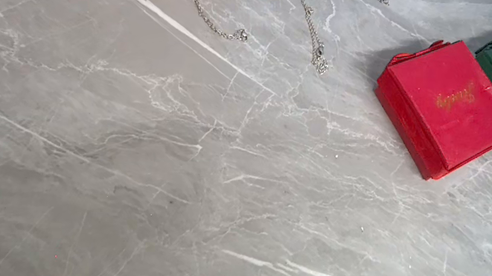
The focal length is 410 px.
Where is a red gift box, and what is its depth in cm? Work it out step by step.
Pixel: (450, 115)
Edge pixels: (416, 53), (476, 157)
Span in pixels = sqrt((476 - 416)**2 + (157 - 53)**2) = 120 px
Physical span ~ 8.8 cm
Distance from the camera = focal length * physical span / span in pixels = 410 * 8.8 / 120 = 30.1 cm
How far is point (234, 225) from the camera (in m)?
0.260
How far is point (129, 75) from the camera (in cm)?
28.4
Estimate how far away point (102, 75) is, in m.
0.278
